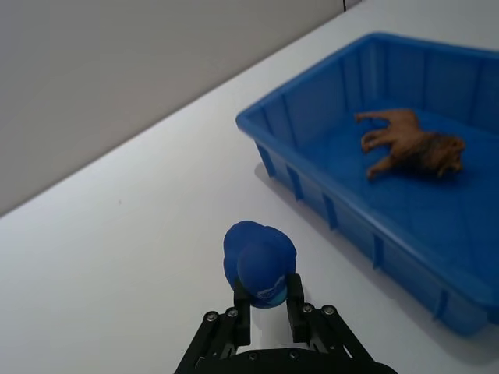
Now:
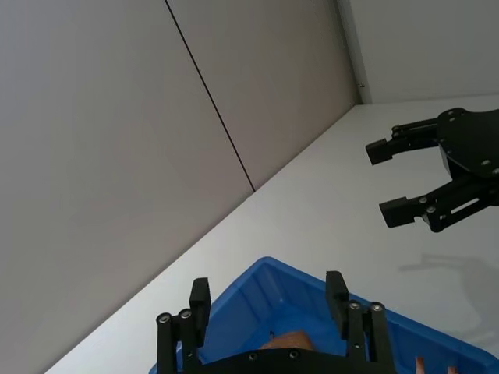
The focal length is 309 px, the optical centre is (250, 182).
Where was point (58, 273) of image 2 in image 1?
[135, 43]
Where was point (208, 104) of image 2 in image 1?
out of view
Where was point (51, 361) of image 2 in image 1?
[126, 133]
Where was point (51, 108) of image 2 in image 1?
out of view
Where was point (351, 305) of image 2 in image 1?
on the gripper
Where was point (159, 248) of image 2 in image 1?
[234, 49]
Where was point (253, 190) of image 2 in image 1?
[344, 9]
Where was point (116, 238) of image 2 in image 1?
[194, 22]
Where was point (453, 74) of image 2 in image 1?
out of view
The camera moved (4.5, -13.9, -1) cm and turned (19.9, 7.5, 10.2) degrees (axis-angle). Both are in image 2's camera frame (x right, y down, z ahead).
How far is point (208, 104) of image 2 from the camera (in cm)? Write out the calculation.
In image 1: out of view, so can't triangulate
Estimated depth ≈ 57.7 cm
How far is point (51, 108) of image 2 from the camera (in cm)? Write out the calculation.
In image 1: out of view, so can't triangulate
Estimated depth ≈ 41.8 cm
